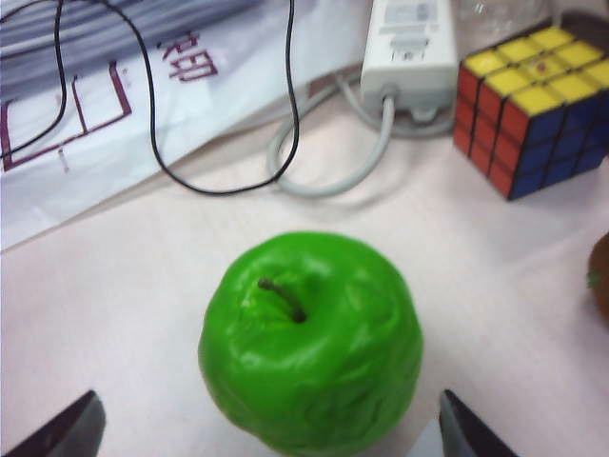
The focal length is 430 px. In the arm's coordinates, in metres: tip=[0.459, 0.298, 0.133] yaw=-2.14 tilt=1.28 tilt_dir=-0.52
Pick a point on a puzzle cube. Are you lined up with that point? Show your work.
Puzzle cube: pixel (531, 109)
Spot straight below the gripper: (302, 451)
Offset right in the image ≈ 0.100 m
Offset up in the image ≈ 0.133 m
Image right, in the arm's axes = (cos(yaw), sin(yaw)) = (cos(-2.14), sin(-2.14)) = (-0.539, -0.842)
Image up, in the arm's axes = (-sin(yaw), cos(yaw)) = (0.842, -0.539)
Move = offset right * image right + offset up * image up = 0.100 * (-0.539, -0.842) + 0.133 * (0.842, -0.539) = (0.058, -0.156) m
Target = tip + move = (0.459, 0.298) + (0.058, -0.156) = (0.517, 0.142) m
Distance to move = sqrt(0.058^2 + (-0.156)^2) = 0.166 m
Lined up (within 0.02 m)? 0.166 >= 0.02, so no
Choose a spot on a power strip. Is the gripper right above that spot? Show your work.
Power strip: pixel (411, 61)
Spot straight below the gripper: (302, 451)
Offset right in the image ≈ 0.058 m
Offset up in the image ≈ 0.207 m
Image right, in the arm's axes = (cos(yaw), sin(yaw)) = (cos(-2.14), sin(-2.14)) = (-0.539, -0.842)
Image up, in the arm's axes = (-sin(yaw), cos(yaw)) = (0.842, -0.539)
Move = offset right * image right + offset up * image up = 0.058 * (-0.539, -0.842) + 0.207 * (0.842, -0.539) = (0.143, -0.160) m
Target = tip + move = (0.459, 0.298) + (0.143, -0.160) = (0.602, 0.138) m
Distance to move = sqrt(0.143^2 + (-0.160)^2) = 0.215 m
Lined up (within 0.02 m)? 0.215 >= 0.02, so no
